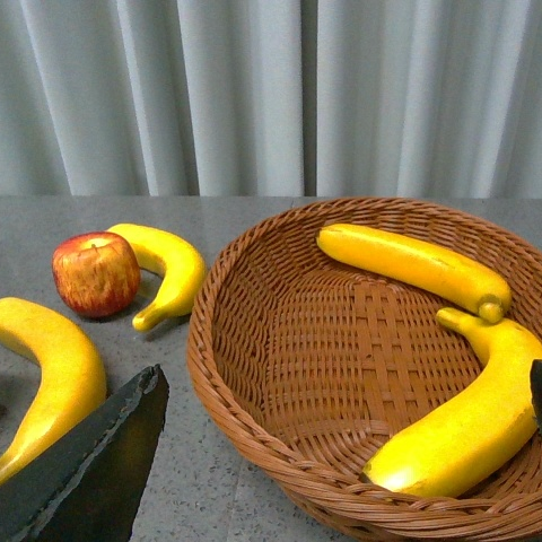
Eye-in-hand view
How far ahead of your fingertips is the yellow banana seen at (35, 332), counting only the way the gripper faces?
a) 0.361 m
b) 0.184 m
b) 0.184 m
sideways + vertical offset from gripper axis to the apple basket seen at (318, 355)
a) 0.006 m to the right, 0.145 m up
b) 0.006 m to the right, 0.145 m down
b) 0.006 m to the right, 0.145 m down
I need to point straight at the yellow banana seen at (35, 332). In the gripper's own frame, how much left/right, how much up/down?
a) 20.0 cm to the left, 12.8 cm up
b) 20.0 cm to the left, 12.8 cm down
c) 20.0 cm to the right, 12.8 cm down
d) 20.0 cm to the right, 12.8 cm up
b) 20.0 cm to the left, 12.8 cm down
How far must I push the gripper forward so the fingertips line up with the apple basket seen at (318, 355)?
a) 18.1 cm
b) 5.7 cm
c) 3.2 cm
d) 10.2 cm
a) 18.1 cm
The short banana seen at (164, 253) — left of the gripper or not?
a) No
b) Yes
b) Yes
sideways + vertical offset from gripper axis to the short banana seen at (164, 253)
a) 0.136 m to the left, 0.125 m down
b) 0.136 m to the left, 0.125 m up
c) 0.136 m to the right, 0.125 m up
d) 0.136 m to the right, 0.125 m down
a) 0.136 m to the left, 0.125 m down
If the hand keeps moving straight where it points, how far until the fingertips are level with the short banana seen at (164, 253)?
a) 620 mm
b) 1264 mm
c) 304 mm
c) 304 mm
